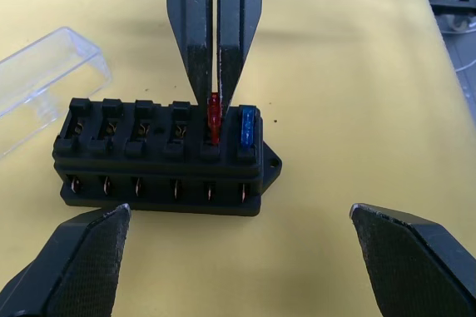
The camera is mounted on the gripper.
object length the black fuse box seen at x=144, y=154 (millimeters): 100
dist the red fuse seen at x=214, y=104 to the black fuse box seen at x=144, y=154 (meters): 0.035
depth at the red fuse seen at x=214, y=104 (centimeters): 12.9
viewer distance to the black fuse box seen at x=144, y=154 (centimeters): 13.4
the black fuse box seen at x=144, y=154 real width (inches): 1.9
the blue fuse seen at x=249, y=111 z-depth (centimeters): 13.6
